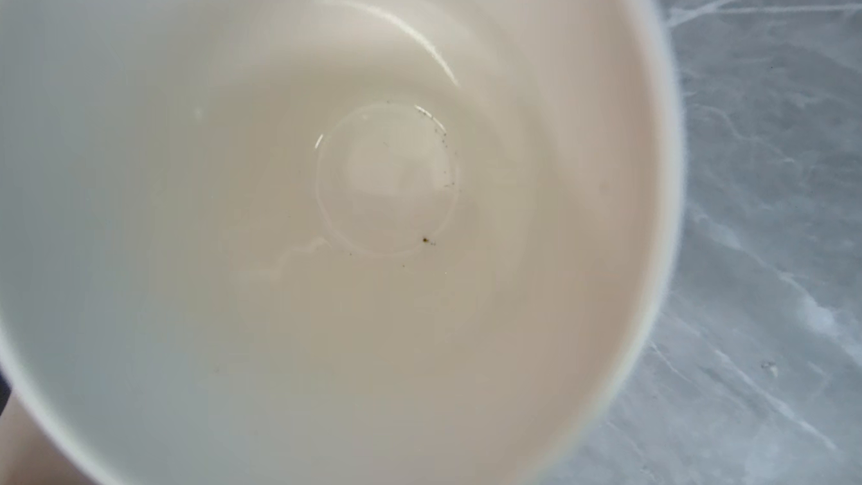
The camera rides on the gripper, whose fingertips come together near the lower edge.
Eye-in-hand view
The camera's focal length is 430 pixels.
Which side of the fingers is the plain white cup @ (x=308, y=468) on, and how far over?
1.2 cm left.
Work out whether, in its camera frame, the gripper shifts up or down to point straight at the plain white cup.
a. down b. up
b
